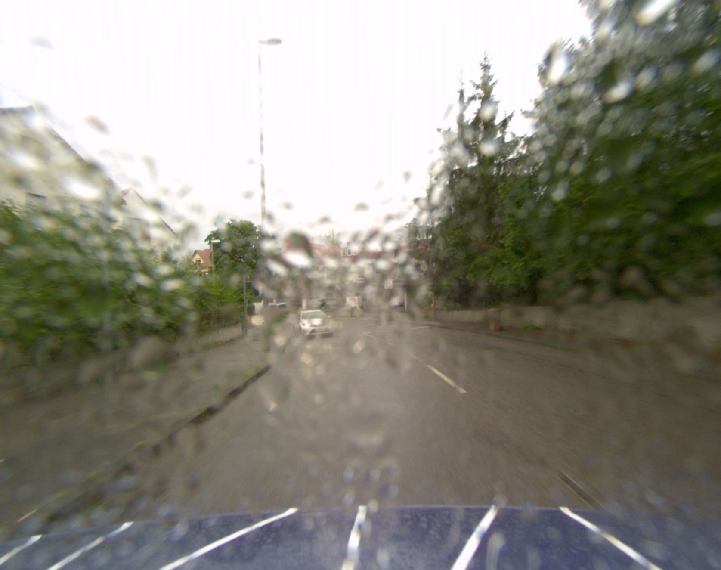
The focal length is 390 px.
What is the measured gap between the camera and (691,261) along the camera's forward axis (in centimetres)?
832

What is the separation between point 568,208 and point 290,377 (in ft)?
25.6

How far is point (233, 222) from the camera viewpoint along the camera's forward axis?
65.3 m

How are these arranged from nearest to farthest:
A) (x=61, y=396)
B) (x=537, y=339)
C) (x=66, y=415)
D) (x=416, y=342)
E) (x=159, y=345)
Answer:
(x=66, y=415), (x=61, y=396), (x=159, y=345), (x=537, y=339), (x=416, y=342)

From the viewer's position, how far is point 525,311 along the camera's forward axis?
54.7 feet

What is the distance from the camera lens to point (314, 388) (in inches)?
311

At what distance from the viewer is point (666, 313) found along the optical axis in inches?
381

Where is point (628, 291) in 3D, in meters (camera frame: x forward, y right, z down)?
(11.64, 8.00, 0.21)

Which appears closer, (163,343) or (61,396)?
(61,396)

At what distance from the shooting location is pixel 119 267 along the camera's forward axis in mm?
9368

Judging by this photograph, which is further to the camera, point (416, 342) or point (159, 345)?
point (416, 342)

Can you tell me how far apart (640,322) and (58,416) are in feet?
42.4

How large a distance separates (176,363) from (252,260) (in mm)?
55509

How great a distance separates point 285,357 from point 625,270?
35.1 feet

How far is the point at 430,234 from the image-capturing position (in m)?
24.7

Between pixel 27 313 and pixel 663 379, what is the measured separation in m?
11.5

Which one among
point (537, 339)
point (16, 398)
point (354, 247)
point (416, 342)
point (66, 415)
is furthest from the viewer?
point (354, 247)

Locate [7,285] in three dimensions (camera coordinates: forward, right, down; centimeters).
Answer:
(733, -652, 3)

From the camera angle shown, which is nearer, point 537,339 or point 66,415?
point 66,415

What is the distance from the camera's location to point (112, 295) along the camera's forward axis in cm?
836

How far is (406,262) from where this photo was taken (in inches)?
2030

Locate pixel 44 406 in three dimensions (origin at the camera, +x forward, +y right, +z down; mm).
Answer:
(6353, -5167, 1998)

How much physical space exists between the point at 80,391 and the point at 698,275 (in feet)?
41.7
